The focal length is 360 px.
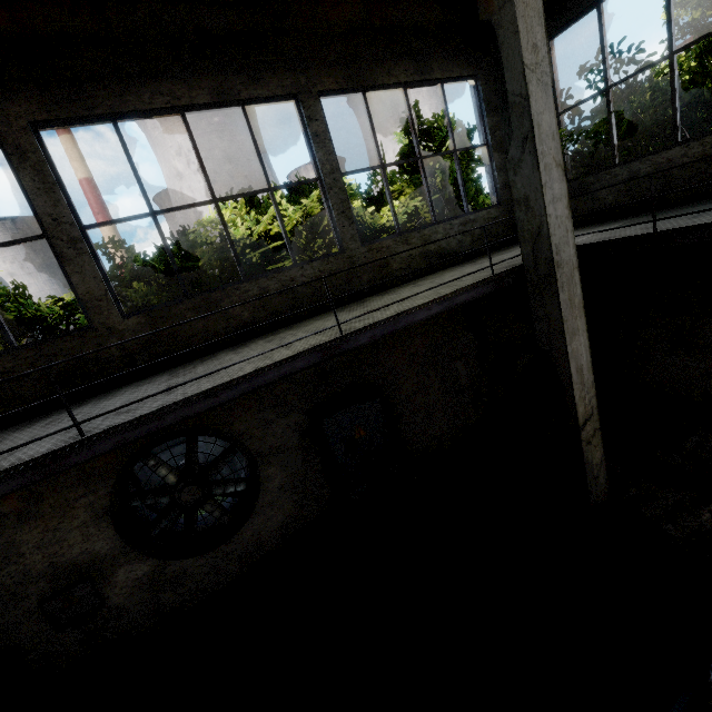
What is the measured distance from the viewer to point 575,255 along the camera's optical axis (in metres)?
4.77

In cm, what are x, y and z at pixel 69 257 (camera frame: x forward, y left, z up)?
(484, 389, 134)

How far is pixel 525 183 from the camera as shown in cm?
454

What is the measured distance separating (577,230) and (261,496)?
7.81 metres

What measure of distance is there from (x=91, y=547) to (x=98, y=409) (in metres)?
2.75

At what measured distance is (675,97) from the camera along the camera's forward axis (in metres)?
5.56

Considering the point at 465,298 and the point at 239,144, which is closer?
the point at 465,298

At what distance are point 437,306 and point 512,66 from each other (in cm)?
288

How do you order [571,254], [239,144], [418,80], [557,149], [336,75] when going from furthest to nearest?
[239,144] > [418,80] > [336,75] > [571,254] > [557,149]

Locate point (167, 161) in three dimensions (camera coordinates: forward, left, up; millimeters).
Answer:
(67125, 35555, 36604)

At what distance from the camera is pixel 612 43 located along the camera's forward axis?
7.32 meters

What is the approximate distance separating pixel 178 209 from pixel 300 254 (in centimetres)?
575

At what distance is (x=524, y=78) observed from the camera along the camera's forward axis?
4082 millimetres

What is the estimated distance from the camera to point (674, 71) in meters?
5.47

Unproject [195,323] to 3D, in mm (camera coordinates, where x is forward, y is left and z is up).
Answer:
(5590, 2524, 515)

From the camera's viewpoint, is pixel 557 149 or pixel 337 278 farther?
pixel 337 278

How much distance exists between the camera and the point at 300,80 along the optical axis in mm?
5883

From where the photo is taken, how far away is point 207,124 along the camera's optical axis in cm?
6412

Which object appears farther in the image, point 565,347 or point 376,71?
point 376,71

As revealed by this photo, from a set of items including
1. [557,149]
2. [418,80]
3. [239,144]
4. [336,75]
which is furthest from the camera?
[239,144]

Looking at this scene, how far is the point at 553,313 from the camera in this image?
16.0ft

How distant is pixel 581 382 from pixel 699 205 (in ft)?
10.7

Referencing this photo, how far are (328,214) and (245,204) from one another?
7354 millimetres
